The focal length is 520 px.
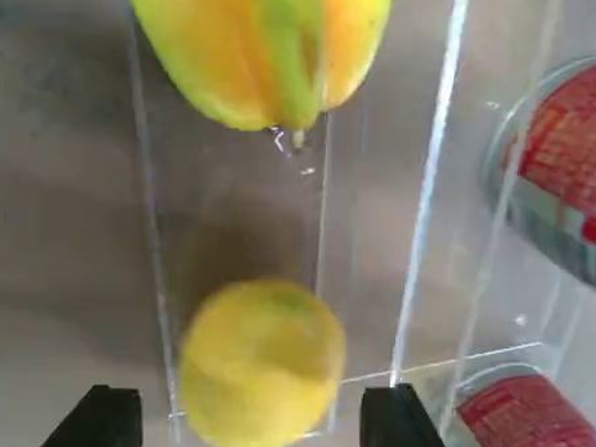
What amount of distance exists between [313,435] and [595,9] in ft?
0.83

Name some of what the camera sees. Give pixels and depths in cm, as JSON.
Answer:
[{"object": "larger yellow-orange fruit", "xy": [258, 3], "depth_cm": 11.9}, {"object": "small yellow fruit", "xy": [260, 366], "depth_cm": 18.0}]

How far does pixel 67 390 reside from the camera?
0.23m

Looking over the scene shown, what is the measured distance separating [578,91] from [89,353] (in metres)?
0.21

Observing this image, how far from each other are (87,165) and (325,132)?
9.2cm

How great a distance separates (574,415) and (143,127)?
0.18m

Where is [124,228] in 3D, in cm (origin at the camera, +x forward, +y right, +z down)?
(20.1, -6.8, 0.2)

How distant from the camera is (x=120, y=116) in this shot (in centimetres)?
18.1

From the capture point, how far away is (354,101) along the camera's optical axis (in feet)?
0.67

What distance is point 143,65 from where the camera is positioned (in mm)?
175

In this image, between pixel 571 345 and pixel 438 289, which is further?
pixel 571 345

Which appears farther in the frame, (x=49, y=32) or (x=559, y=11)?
(x=559, y=11)

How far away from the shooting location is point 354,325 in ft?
0.86

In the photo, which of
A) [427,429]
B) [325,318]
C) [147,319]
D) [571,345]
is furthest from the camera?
[571,345]

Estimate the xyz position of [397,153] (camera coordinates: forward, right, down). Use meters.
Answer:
(0.222, 0.042, -0.030)

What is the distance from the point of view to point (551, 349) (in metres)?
0.33

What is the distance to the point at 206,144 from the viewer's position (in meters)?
0.20

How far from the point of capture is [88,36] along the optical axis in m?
0.17
